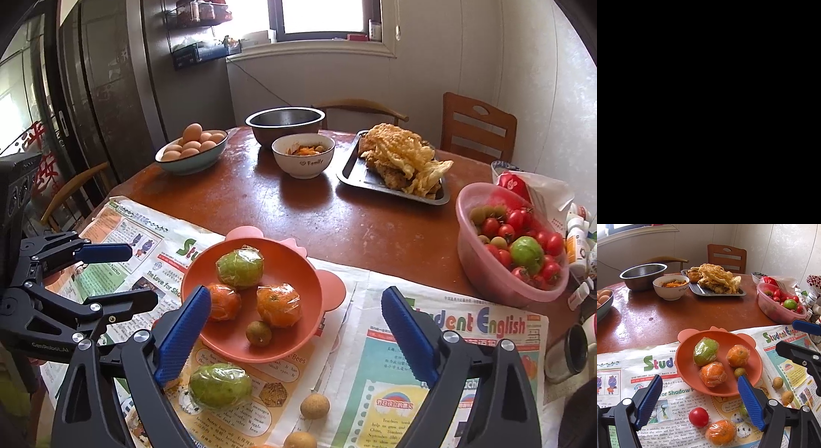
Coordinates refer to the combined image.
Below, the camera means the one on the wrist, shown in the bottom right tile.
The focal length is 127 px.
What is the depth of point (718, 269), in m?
0.391
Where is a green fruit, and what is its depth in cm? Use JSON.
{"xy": [705, 351], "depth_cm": 20.3}
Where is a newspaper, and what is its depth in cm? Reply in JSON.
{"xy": [597, 379], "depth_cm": 18.0}
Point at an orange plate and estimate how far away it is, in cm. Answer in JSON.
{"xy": [752, 376], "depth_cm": 20.8}
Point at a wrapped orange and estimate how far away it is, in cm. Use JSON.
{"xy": [721, 433], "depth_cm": 13.1}
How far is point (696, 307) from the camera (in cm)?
35.1
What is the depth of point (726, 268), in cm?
105.6
